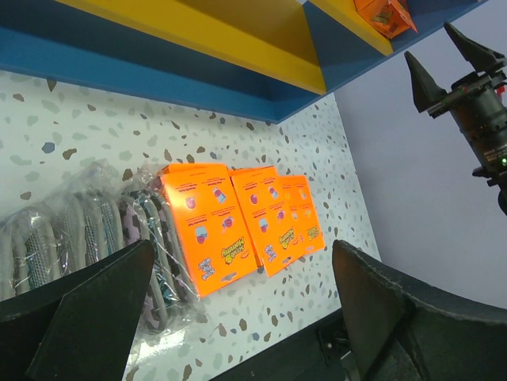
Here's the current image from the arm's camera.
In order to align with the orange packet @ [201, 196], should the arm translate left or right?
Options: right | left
left
